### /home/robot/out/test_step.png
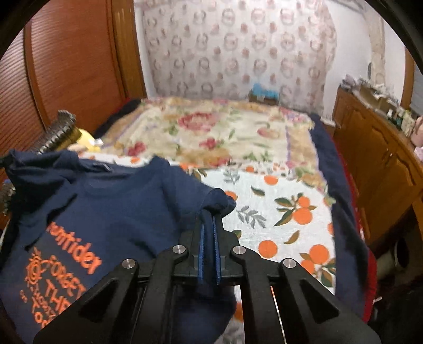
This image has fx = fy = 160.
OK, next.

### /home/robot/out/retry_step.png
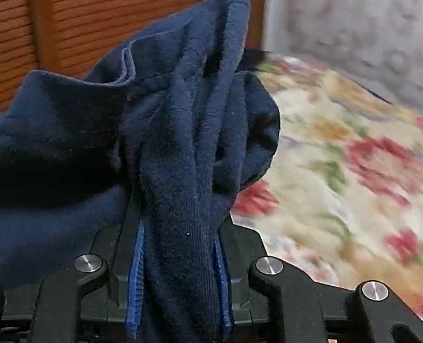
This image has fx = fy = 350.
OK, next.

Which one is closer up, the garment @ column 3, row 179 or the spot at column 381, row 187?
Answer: garment @ column 3, row 179
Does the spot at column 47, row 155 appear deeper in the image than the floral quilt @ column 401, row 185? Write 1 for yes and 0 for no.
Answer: 0
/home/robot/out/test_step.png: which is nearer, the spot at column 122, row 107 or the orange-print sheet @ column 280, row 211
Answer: orange-print sheet @ column 280, row 211
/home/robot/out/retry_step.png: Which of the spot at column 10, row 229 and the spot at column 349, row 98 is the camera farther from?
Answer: spot at column 349, row 98
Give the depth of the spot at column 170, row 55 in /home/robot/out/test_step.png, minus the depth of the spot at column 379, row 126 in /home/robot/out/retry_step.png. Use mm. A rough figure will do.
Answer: 517
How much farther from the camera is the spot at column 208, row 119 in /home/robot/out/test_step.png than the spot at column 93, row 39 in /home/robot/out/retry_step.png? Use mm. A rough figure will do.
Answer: 188
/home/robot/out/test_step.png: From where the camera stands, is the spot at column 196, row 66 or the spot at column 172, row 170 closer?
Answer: spot at column 172, row 170
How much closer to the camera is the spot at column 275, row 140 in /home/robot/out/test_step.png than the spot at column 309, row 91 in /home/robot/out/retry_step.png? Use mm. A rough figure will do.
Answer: 358
